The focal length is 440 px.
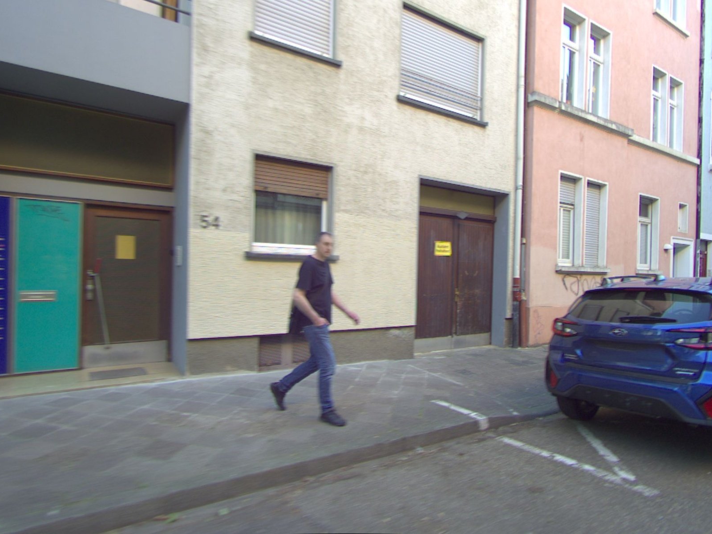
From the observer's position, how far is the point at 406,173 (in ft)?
23.7

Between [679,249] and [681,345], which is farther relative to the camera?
[679,249]

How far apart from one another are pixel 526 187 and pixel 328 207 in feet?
15.1

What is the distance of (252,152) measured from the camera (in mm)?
5841

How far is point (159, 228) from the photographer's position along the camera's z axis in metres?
5.99

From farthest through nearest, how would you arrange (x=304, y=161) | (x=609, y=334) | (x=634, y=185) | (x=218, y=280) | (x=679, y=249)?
(x=679, y=249), (x=634, y=185), (x=304, y=161), (x=218, y=280), (x=609, y=334)

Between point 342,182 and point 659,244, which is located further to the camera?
point 659,244

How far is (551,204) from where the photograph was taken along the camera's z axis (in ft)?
30.4

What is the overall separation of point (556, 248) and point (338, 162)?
5786 millimetres

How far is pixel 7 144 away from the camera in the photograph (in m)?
4.99

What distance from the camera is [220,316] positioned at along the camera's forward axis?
18.2 feet

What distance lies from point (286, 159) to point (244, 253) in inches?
56.5

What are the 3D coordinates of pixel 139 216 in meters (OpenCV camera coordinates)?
(-2.94, -0.66, 5.91)

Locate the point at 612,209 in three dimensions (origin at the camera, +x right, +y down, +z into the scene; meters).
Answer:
(6.19, -1.33, 10.72)

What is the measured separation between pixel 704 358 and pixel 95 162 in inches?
263

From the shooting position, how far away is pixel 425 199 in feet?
26.0

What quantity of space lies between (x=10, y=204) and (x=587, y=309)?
6381mm

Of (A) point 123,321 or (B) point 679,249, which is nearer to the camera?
(A) point 123,321

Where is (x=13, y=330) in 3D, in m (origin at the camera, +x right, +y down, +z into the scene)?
(-4.01, 0.72, 5.05)

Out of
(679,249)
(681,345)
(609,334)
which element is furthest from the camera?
(679,249)

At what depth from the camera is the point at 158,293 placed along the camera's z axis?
19.7 feet

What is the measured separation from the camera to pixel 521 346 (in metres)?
8.37

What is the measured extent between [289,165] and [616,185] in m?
8.68
